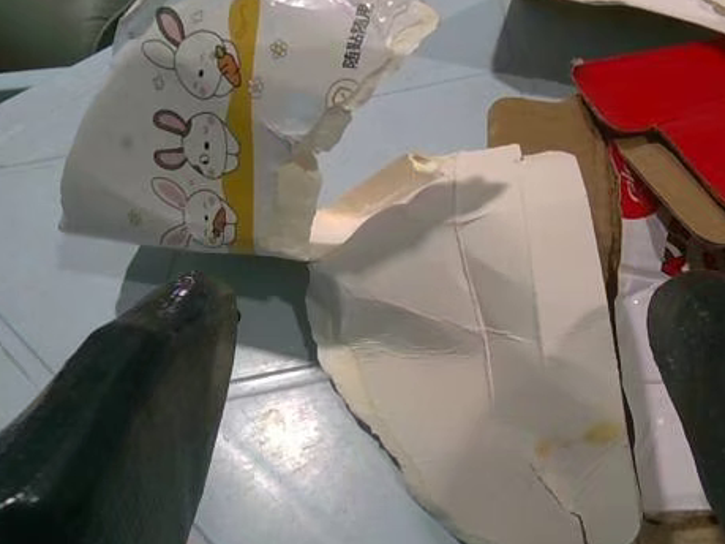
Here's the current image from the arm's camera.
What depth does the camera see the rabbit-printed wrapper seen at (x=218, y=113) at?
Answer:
14.6 cm.
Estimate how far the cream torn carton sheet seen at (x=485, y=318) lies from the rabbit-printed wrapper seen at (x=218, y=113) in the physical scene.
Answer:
My estimate is 7.5 cm.
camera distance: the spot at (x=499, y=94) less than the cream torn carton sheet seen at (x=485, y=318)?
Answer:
No
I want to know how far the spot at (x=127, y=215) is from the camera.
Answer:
That's 16.4 cm.
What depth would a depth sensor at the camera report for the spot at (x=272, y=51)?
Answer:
About 13.8 cm from the camera.
